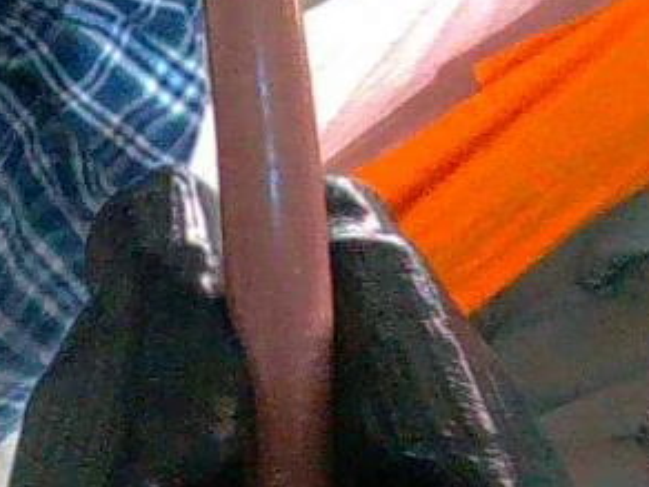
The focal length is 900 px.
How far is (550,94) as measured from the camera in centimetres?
81.9

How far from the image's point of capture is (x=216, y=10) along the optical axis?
7.1cm

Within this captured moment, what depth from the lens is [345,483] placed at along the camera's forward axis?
0.214ft

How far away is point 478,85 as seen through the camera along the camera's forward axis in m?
0.88

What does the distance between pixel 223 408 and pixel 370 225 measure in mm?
24

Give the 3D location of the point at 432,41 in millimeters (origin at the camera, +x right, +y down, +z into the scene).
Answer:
(97, -188, 852)

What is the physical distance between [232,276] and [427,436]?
0.060 feet

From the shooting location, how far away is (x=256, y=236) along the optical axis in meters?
0.07

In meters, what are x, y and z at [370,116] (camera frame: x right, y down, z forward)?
(0.044, -0.128, 0.922)

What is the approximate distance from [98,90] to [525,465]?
152 mm

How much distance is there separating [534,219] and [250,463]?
2.875 ft

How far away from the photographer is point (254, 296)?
68 mm

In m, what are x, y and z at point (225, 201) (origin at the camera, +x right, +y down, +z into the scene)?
(-0.008, -0.003, 0.070)

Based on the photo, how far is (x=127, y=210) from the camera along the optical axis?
0.263 ft

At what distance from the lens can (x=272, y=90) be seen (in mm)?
69

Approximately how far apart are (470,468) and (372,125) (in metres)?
0.89

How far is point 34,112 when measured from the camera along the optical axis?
19.5cm
